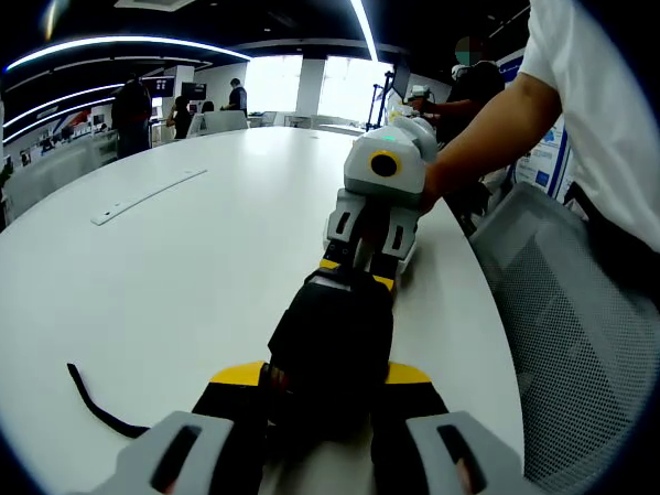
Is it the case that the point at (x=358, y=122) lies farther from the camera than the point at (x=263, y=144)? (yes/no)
yes
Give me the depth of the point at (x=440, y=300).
~221 mm
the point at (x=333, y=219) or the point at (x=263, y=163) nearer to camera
the point at (x=333, y=219)
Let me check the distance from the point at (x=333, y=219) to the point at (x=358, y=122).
~5646 mm
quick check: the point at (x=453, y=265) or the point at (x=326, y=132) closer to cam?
the point at (x=453, y=265)
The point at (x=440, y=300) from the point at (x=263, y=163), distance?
~532 mm
